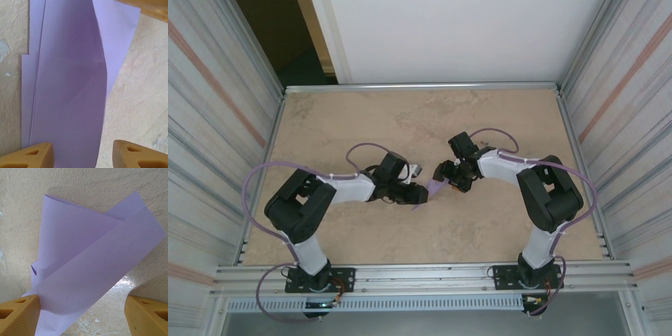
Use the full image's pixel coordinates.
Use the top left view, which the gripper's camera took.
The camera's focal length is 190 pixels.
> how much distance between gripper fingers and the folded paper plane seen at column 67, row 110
approx 21 mm
